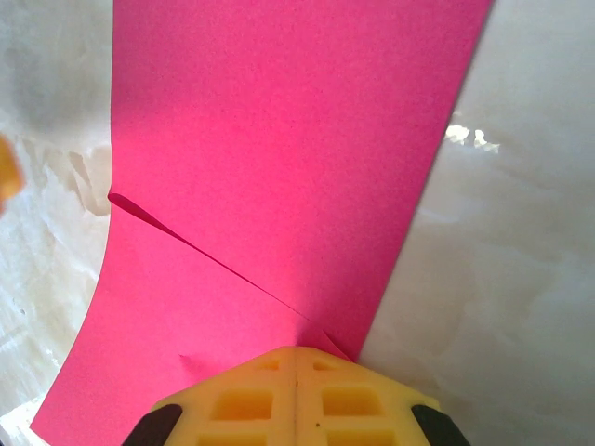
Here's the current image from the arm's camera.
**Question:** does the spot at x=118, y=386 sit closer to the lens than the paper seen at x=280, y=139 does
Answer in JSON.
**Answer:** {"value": false}

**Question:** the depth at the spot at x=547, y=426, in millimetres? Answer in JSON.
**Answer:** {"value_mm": 64}

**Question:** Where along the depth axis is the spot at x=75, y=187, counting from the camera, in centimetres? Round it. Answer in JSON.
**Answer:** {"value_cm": 13}

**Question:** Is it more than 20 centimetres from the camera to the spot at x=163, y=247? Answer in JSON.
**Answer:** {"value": false}

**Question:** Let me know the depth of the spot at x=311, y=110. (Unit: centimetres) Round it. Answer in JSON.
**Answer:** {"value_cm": 7}

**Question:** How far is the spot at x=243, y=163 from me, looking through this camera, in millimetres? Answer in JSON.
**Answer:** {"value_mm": 87}

